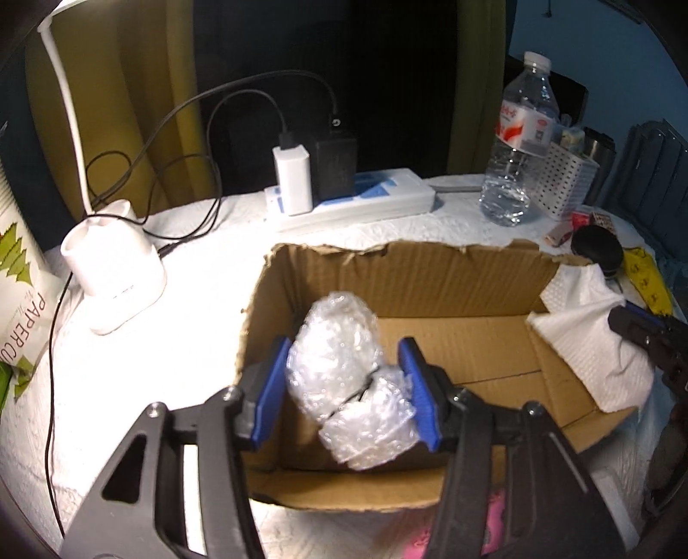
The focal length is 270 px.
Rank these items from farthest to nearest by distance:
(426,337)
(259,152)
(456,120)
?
(456,120)
(259,152)
(426,337)

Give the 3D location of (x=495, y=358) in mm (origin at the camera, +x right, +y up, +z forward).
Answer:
(115, -61, 169)

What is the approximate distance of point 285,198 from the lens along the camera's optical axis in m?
0.23

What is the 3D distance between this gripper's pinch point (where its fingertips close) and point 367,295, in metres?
0.05

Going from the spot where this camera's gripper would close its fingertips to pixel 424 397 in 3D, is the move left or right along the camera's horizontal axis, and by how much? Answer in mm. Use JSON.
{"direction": "right", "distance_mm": 27}

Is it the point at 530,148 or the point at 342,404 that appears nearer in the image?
the point at 342,404

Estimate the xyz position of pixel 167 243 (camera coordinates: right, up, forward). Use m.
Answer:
(-0.191, 0.038, 0.242)

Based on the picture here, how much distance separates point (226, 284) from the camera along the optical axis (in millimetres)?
214

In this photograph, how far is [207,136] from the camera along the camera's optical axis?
215 mm

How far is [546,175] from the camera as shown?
0.29 meters

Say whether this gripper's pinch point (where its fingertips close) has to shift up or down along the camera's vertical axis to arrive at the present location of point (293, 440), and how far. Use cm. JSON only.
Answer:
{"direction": "down", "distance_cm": 6.1}

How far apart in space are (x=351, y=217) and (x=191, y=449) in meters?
0.24

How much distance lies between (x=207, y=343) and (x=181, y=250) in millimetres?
125

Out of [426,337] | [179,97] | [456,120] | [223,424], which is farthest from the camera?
[456,120]

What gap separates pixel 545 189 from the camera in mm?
306

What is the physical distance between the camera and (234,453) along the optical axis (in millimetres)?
54

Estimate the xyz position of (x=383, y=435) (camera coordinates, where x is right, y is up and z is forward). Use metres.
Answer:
(0.014, -0.054, 0.078)

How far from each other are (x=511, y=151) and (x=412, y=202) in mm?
135

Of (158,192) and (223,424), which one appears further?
(158,192)

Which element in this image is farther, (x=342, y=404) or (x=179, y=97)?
(x=179, y=97)

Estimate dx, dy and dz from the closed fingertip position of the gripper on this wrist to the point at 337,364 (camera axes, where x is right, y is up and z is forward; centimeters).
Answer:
(-0.2, 0.5, -4.2)

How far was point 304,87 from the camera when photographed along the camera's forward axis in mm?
542

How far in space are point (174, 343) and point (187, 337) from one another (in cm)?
1.2

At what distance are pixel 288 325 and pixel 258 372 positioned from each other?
77 millimetres

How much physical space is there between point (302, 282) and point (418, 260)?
0.237 ft

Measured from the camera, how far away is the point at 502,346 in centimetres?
17.5

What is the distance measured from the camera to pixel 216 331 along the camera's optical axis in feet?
0.60
